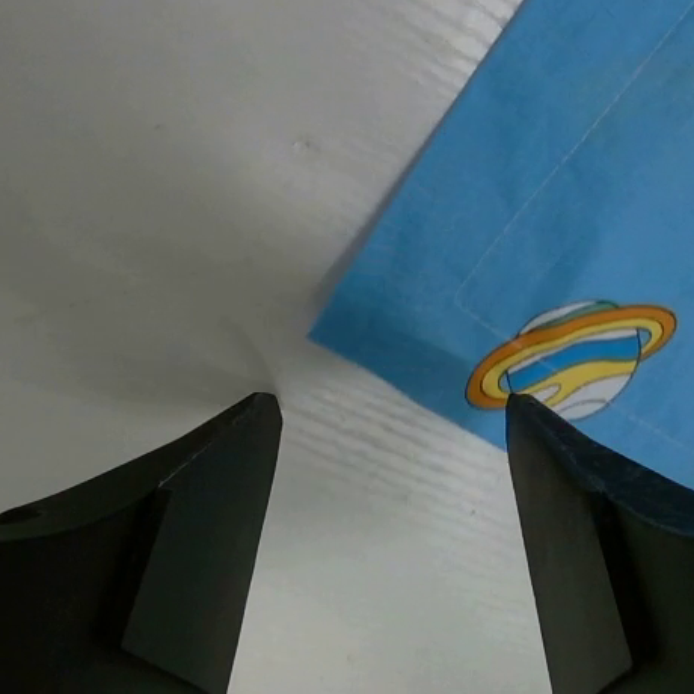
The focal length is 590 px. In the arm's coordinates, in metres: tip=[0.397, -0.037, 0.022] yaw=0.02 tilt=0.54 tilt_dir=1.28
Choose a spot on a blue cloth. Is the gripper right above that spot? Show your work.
Blue cloth: pixel (640, 219)
Where the gripper would land: (384, 393)
Error right in the picture: about 0.065 m
Error up in the picture: about 0.044 m
Picture right, in the arm's axes = (cos(yaw), sin(yaw)) = (cos(0.02), sin(0.02)) = (1.000, 0.020)
Picture up, in the arm's axes = (-sin(yaw), cos(yaw)) = (-0.020, 1.000)
Move = error right * picture right + error up * picture up = 0.065 * (1.000, 0.020) + 0.044 * (-0.020, 1.000) = (0.064, 0.045) m
Target = tip + move = (0.397, -0.037) + (0.064, 0.045) = (0.461, 0.008) m
Distance to move = sqrt(0.064^2 + 0.045^2) = 0.078 m
Lined up (within 0.02 m)? 0.078 >= 0.02, so no
